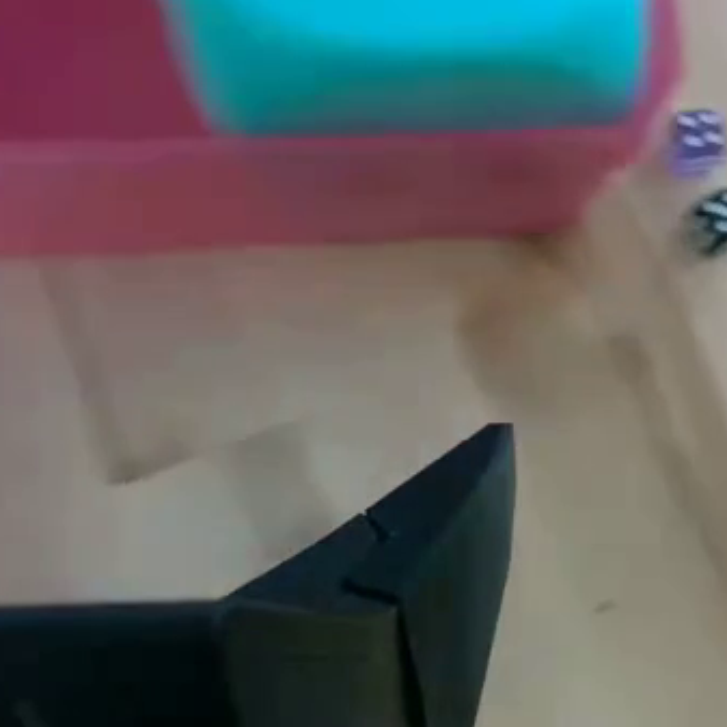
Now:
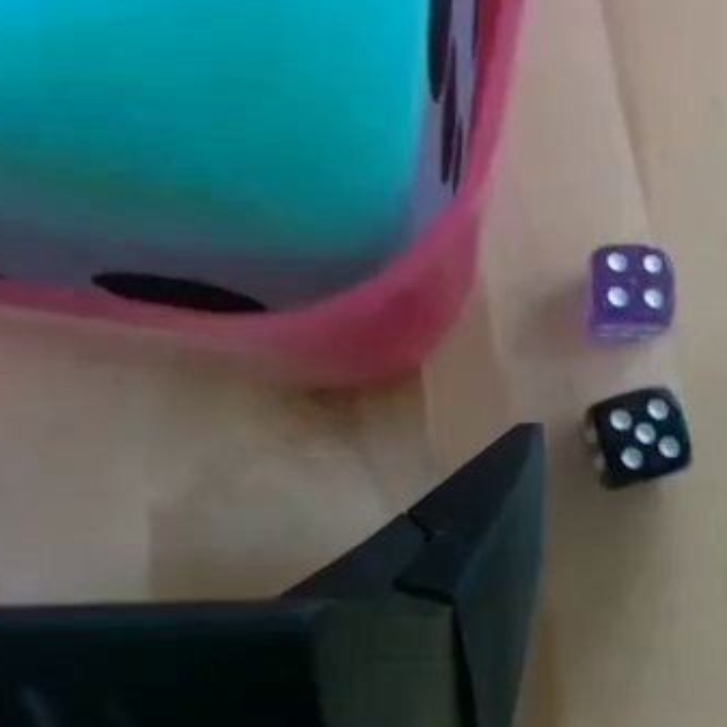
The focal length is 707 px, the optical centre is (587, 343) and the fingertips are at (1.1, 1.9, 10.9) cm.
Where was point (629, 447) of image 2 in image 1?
[718, 220]
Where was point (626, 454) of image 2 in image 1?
[717, 224]
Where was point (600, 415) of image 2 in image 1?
[698, 207]
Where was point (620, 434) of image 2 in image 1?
[711, 215]
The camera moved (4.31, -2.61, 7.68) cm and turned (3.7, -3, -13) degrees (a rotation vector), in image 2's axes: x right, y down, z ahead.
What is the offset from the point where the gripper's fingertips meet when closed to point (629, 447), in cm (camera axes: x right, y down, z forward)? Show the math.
Match in image 1: (718, 220)
Lens distortion: small
Corrected for the turn = (718, 220) rotated by (-3.7, 3, 13) degrees = (775, 302)
Disparity in x = 775 − 629 = 146 px
Pixels from centre = 775 − 587 = 188 px
Depth = (focal length × move right − pixels from centre × move ahead) ÷ disparity = (707 × 4.31 − 188 × 7.68) ÷ 146 = (3047.17 − 1443.84) ÷ 146 = 1603.33 ÷ 146 = 11.0 cm
Right of the camera = (x − centre x) × depth ÷ focal length = (629 − 587) × 11.0 ÷ 707 = 0.7 cm
Down from the camera = (y − centre y) × depth ÷ focal length = (447 − 343) × 11.0 ÷ 707 = 1.6 cm
From the fingertips = (right, down, depth) − fingertips = (0.7, 1.6, 11.0) − (1.1, 1.9, 10.9) = (-0.4, -0.3, 0.1) cm
Between the fingers? yes
